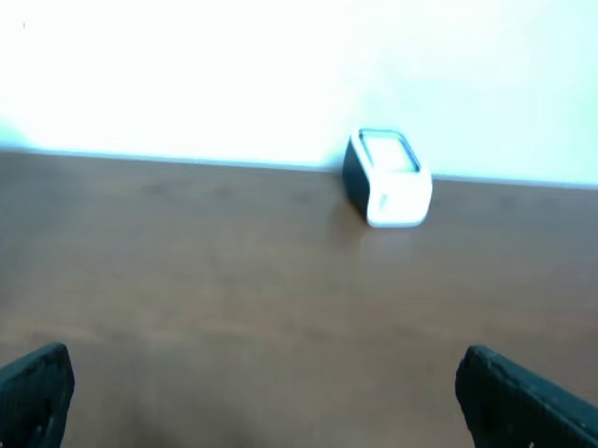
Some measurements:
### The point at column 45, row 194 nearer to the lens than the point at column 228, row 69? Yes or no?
yes

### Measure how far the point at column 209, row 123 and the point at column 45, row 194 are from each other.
around 0.239 meters

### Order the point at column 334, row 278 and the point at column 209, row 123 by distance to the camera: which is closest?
the point at column 334, row 278

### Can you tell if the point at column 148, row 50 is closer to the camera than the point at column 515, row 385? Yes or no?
no

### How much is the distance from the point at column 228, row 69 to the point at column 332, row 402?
around 0.438 meters

